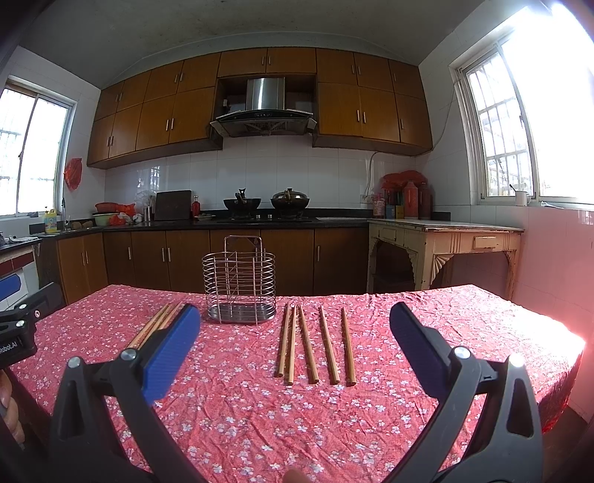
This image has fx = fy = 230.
[request] Which is nearer to the camera, would you say: pixel [395, 313] or pixel [433, 336]? Answer in a sentence.
[reply] In the depth comparison of pixel [395, 313] and pixel [433, 336], the closer one is pixel [433, 336].
[request] camera to pixel [179, 410] longer than camera to pixel [259, 48]? Return a boolean.
[reply] False
[request] How much distance separates the camera from pixel [286, 289]? Answer in a sentence.
[reply] In this image, the depth of pixel [286, 289] is roughly 1.669 m.
[request] How far away from the viewer does pixel [394, 298] sit? Answer in a sentence.
[reply] Seen from the camera, pixel [394, 298] lies at a depth of 0.563 m.
[request] What's the camera depth reading for pixel [484, 164]? Answer in a sentence.
[reply] Seen from the camera, pixel [484, 164] lies at a depth of 1.246 m.
[request] Distance between pixel [259, 48] and pixel [433, 336] please
Answer in a sentence.
[reply] The distance separating pixel [259, 48] and pixel [433, 336] is roughly 2.437 m.
[request] Let me check the distance from pixel [286, 289] to pixel [395, 313]. Answer in a sentence.
[reply] distance from pixel [286, 289] to pixel [395, 313] is roughly 1.602 m
